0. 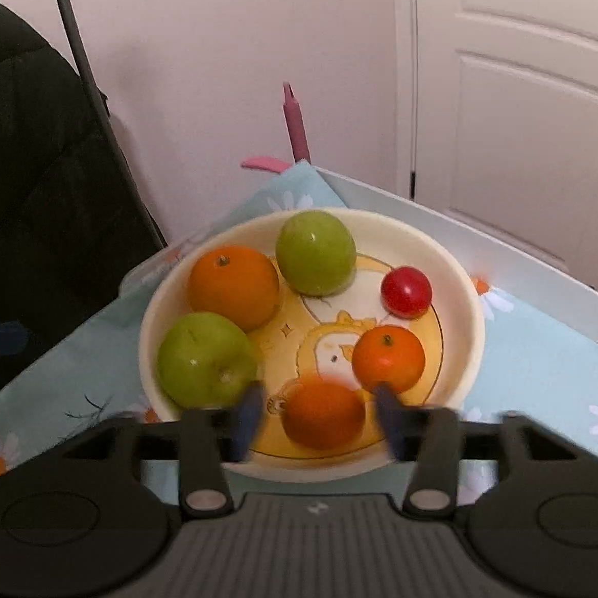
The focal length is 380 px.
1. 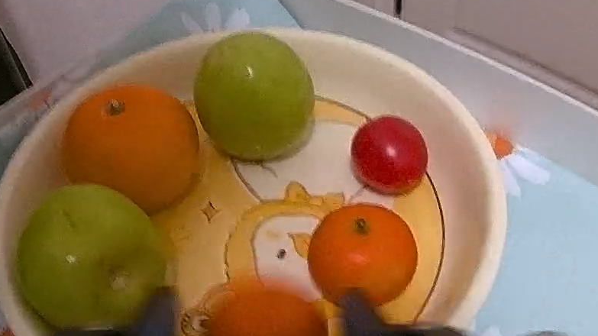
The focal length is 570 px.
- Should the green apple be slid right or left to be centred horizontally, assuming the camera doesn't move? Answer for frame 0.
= right
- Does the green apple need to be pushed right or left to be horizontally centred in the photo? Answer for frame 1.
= right
